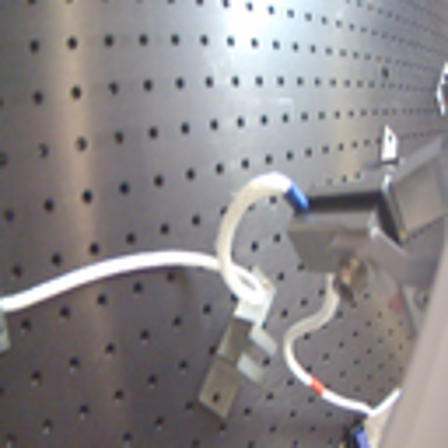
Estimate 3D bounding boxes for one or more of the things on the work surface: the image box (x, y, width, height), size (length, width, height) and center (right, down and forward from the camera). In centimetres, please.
- metal bracket: [200, 270, 76, 150]; [8.8, 3.1, 2.8]; [1.8, 6.8, 26.5] cm

